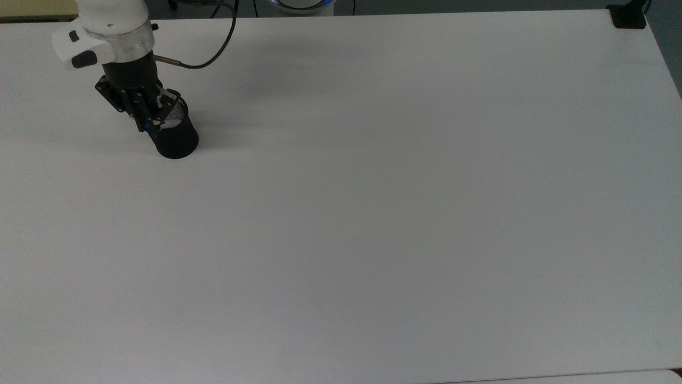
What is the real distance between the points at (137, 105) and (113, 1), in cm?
23.6
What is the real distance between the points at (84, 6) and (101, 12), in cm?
2.1
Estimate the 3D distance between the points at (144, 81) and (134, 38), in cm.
8.2
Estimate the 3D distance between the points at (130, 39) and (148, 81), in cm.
8.7
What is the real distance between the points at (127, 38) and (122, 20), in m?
0.025
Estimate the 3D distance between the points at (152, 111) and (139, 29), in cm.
17.0
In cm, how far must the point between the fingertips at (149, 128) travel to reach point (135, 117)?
4.0
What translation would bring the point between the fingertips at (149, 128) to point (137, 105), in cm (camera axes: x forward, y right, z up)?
-3.5, -0.6, 3.4
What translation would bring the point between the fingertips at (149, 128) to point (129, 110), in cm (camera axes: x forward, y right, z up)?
-4.8, -1.5, 2.3
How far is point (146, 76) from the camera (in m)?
0.704
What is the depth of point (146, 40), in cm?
65.9
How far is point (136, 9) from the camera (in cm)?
62.0
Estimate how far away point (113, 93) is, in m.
0.767
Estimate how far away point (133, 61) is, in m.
0.678
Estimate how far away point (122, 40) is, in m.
0.631
